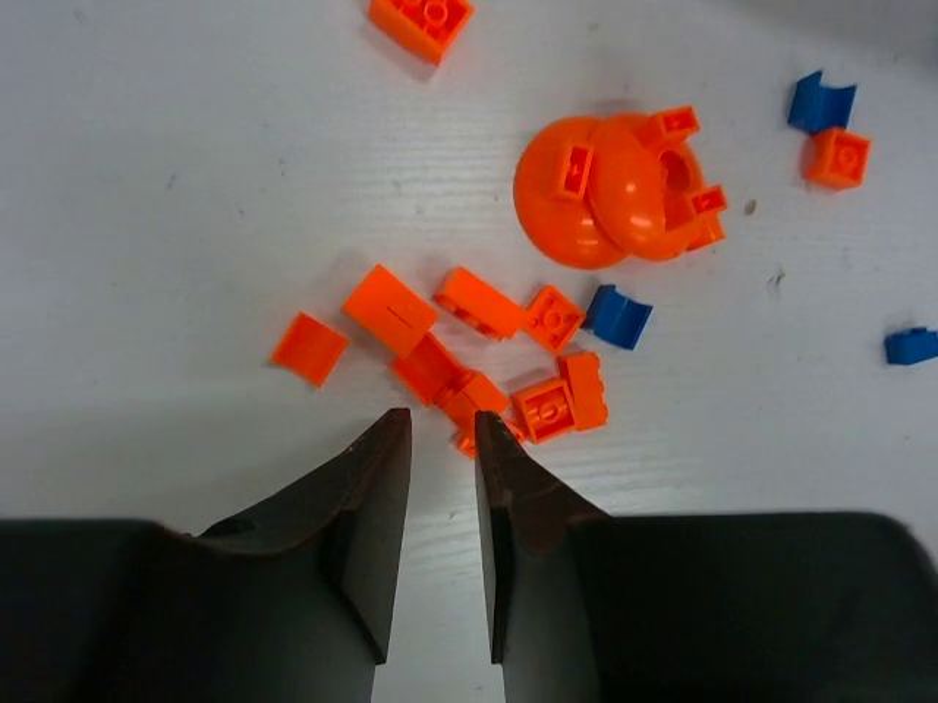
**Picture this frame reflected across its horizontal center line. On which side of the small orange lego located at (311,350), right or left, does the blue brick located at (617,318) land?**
right

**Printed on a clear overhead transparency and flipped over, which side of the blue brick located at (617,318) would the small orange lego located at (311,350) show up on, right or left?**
right

